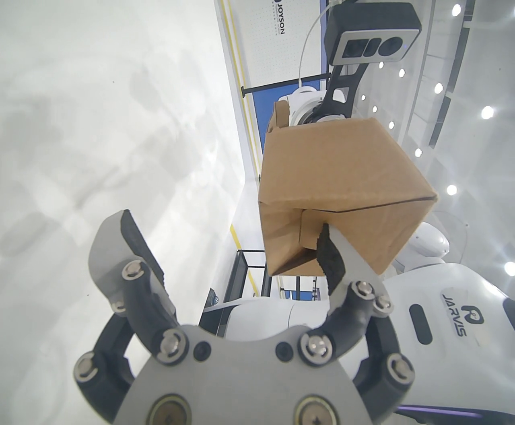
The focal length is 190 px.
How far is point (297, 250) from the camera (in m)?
0.124
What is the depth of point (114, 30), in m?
0.184
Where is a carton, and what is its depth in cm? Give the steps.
Location: (342, 181)
Opposite edges: (259, 185), (430, 209)
Size in pixels = √((430 - 259)² + (209 - 185)²) = 173 px
Physical size ≈ 8.2 cm
Depth = focal length · physical size / size in pixels = 190 · 8.2 / 173 = 9.0 cm
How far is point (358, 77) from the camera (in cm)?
19.9
